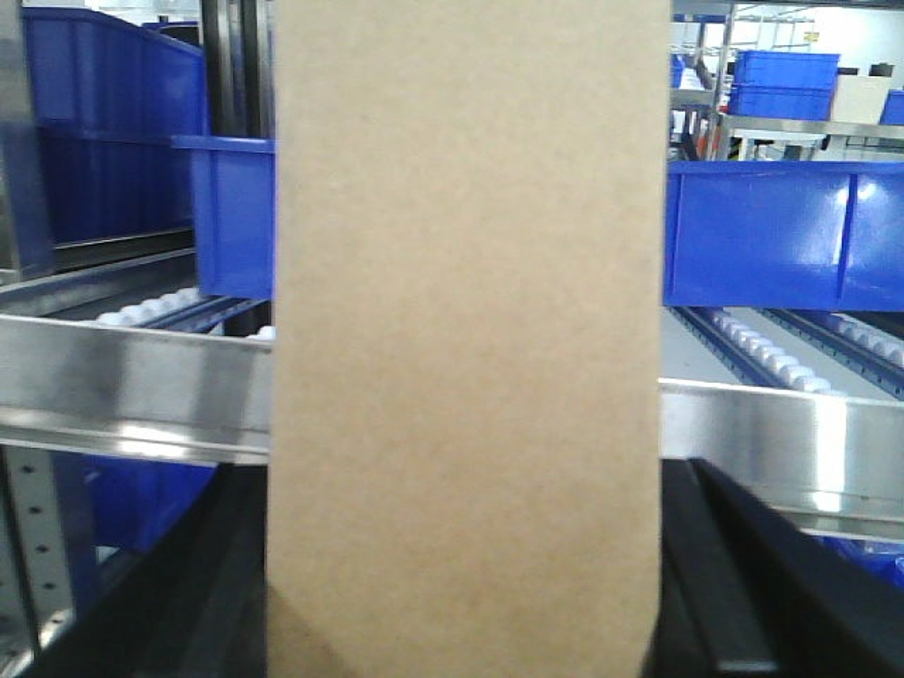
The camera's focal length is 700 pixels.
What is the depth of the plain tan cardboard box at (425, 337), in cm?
8.1
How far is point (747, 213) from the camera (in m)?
0.818
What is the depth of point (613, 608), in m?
0.083
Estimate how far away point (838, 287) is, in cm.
82.7
